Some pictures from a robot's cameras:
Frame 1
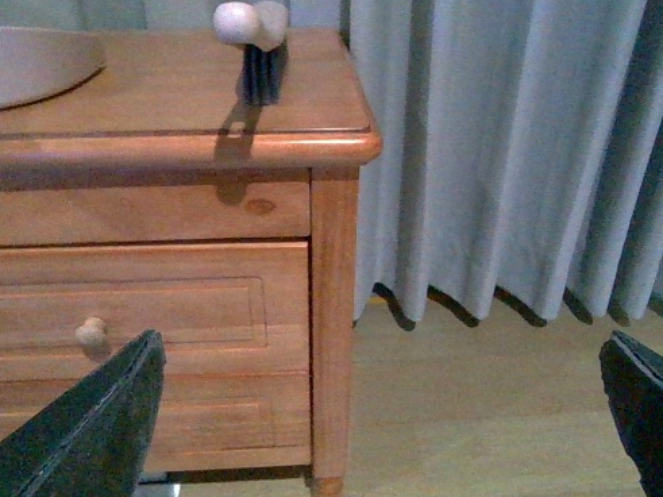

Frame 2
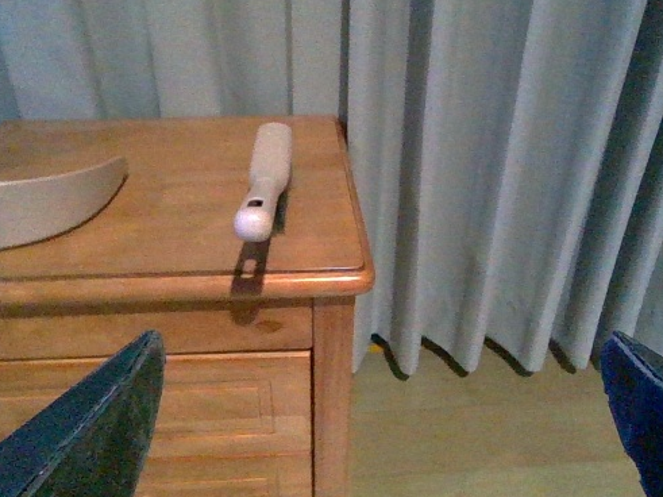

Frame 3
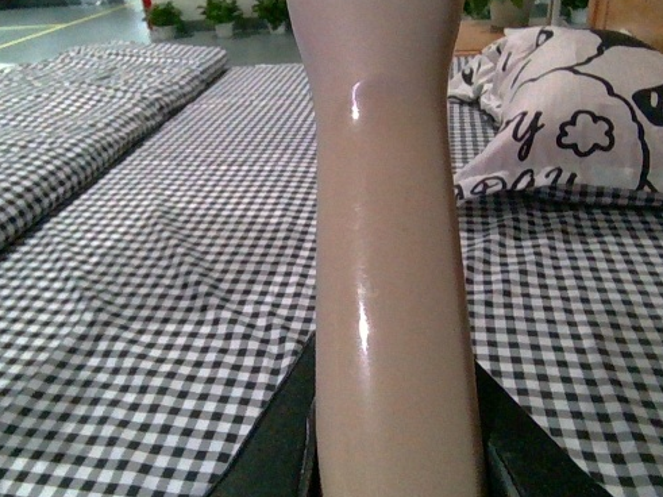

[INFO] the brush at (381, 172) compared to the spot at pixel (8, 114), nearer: The brush at (381, 172).
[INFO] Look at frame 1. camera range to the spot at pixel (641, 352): 91 mm.
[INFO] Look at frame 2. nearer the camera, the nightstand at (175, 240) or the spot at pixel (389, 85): The nightstand at (175, 240).
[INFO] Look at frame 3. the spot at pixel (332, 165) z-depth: 92 mm.
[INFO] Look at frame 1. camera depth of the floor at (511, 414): 869 mm.
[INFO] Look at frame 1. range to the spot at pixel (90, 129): 384 mm.
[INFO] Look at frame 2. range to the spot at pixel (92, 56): 741 mm.
